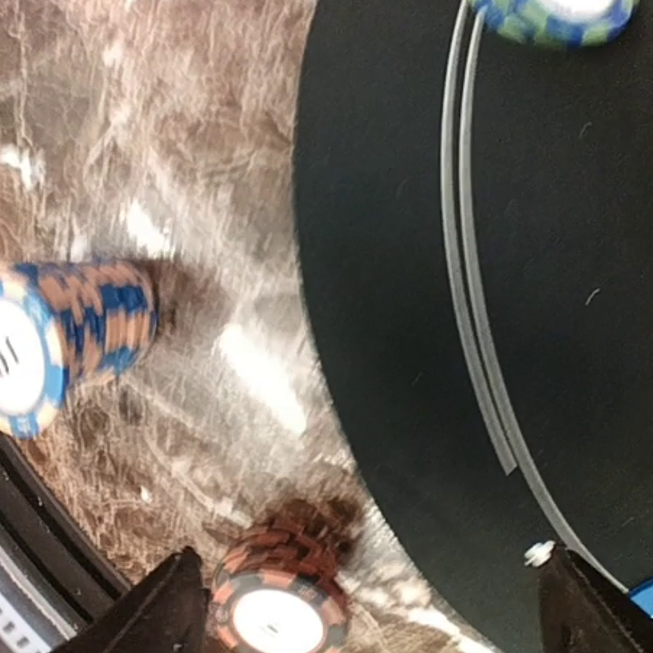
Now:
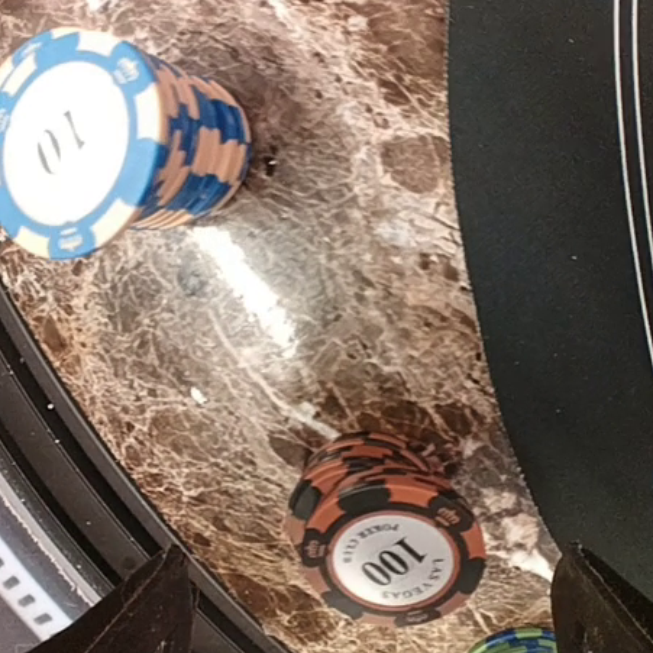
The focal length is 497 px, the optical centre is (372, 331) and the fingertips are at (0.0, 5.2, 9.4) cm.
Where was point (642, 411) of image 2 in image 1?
[501, 496]
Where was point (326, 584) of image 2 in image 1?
[235, 639]
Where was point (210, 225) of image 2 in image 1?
[136, 371]
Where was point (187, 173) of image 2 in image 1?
[101, 354]
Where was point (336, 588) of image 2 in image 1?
[243, 642]
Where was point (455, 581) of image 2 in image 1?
[326, 639]
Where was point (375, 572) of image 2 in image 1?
[268, 632]
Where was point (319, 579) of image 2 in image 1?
[230, 635]
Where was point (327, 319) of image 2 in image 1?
[229, 440]
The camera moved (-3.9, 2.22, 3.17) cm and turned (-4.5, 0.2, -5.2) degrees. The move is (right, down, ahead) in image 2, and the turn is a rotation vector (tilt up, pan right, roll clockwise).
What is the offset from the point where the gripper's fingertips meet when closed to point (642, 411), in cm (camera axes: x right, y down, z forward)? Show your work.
Match in image 1: (501, 496)
Lens distortion: too large to triangulate
Depth by eye ≈ 12.4 cm
Right of the camera ≈ 7.6 cm
Down from the camera ≈ 2.3 cm
From the fingertips = (right, down, depth) − fingertips = (7.6, 2.3, 12.4) − (0.0, 5.2, 9.4) = (7.6, -2.9, 3.0) cm
Between the fingers? no
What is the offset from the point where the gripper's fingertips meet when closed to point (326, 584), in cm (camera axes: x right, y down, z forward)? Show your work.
Match in image 1: (235, 639)
Lens distortion: too large to triangulate
Depth by eye ≈ 9.9 cm
Right of the camera ≈ -1.0 cm
Down from the camera ≈ 5.6 cm
From the fingertips = (right, down, depth) − fingertips = (-1.0, 5.6, 9.9) − (0.0, 5.2, 9.4) = (-1.0, 0.4, 0.5) cm
Between the fingers? yes
